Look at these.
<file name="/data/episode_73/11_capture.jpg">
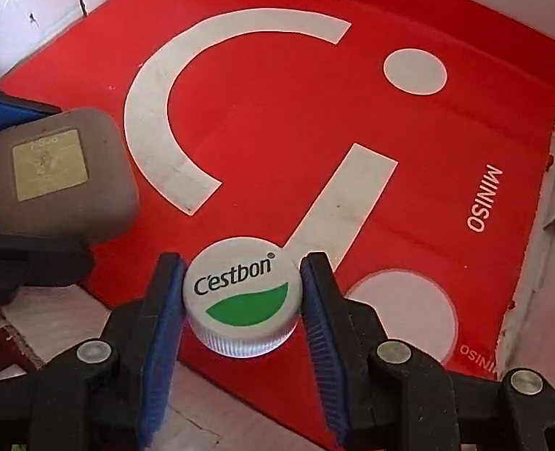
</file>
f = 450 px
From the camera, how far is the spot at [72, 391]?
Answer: The depth is 6.7cm.
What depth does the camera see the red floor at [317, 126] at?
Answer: 17.6cm, roughly.
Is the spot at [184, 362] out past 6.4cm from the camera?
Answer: Yes.
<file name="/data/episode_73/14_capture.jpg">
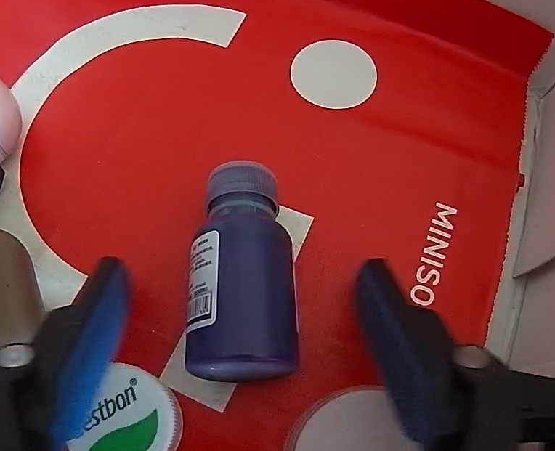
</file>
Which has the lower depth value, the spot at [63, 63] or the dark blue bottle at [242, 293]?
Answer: The dark blue bottle at [242, 293] is closer.
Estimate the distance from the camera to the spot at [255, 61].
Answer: The spot at [255, 61] sits about 14.8cm away.
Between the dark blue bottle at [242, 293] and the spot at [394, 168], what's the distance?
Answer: My estimate is 6.7cm.
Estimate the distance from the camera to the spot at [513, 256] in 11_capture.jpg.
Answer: That's 14.9cm.
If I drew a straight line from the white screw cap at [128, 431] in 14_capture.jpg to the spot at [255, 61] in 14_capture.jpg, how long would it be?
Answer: Somewhere around 12.2cm.
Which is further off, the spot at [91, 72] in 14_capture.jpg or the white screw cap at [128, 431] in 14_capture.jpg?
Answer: The spot at [91, 72] in 14_capture.jpg, it's more distant.
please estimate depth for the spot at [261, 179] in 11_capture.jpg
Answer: Depth: 16.3cm.
